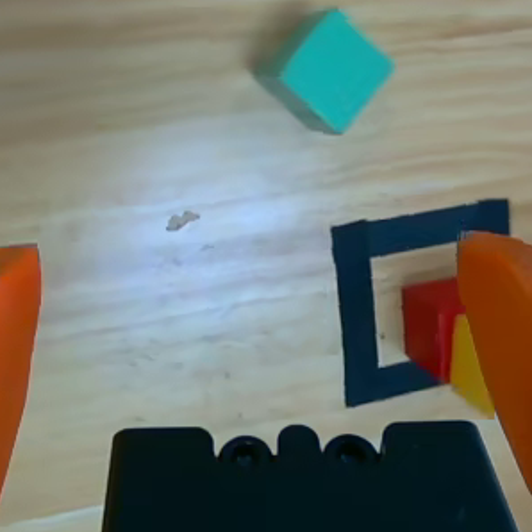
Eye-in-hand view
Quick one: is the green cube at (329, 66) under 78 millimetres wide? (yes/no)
yes
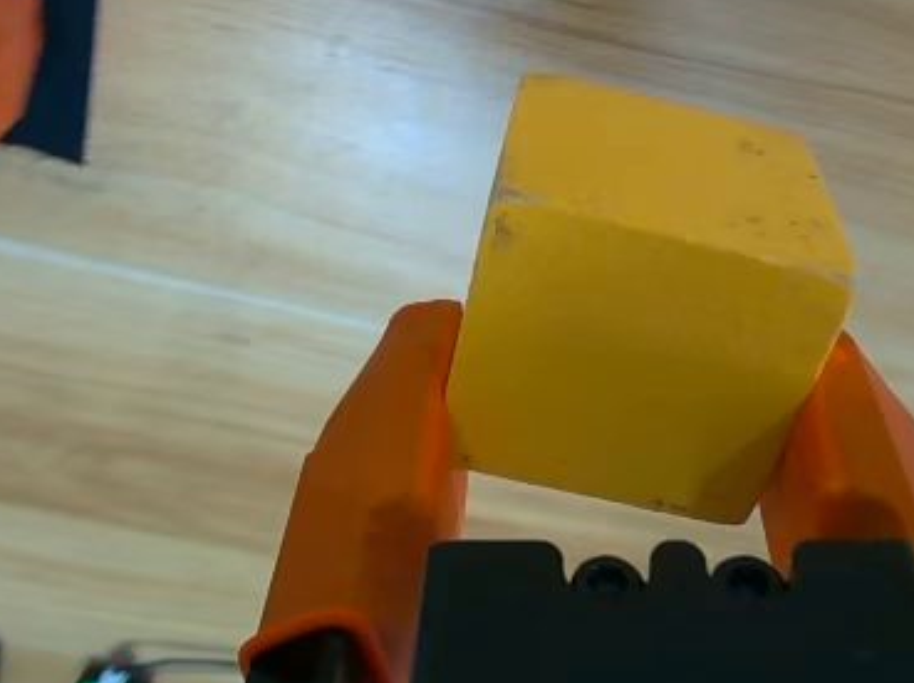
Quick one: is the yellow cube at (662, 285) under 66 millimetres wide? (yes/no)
yes
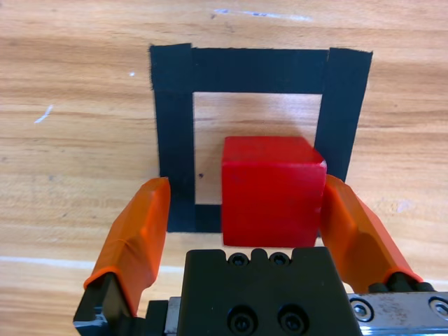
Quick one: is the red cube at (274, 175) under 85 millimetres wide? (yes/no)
yes
